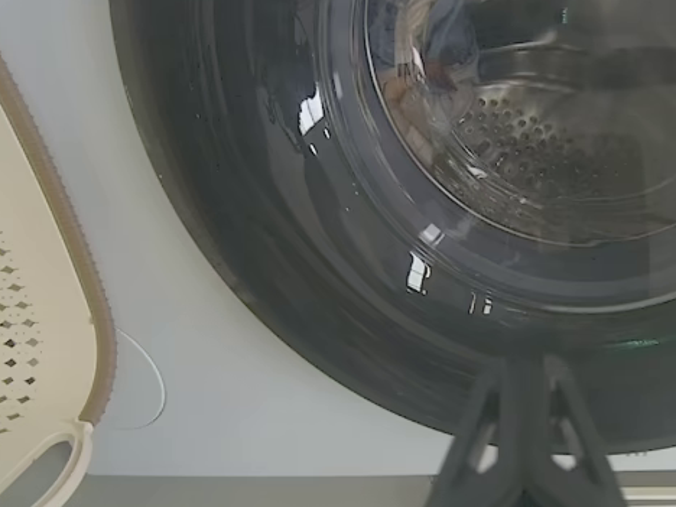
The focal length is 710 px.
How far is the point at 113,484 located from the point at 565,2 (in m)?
0.572

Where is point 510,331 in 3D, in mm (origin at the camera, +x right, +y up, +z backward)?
(106, -50, -429)

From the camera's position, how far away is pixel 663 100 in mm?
370

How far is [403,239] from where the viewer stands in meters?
0.455

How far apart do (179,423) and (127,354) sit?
67 millimetres

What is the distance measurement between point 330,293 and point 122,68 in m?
0.163

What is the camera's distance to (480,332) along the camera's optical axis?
1.419 ft

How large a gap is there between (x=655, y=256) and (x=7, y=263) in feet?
1.311

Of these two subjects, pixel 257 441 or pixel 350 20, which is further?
pixel 257 441

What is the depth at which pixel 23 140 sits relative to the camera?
1.536 ft

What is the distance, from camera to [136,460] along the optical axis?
611 mm

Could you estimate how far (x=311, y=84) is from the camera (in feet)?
1.364

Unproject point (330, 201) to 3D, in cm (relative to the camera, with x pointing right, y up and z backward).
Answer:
(-0.3, 3.0, -43.0)

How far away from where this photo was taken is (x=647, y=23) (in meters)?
0.360

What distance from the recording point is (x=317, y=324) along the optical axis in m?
0.439

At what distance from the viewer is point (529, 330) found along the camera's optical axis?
426 millimetres

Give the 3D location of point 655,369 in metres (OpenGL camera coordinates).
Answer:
(0.188, -0.072, -0.394)

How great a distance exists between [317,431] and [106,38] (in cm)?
29.4

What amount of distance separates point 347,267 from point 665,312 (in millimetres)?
193

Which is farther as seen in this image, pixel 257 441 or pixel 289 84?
pixel 257 441
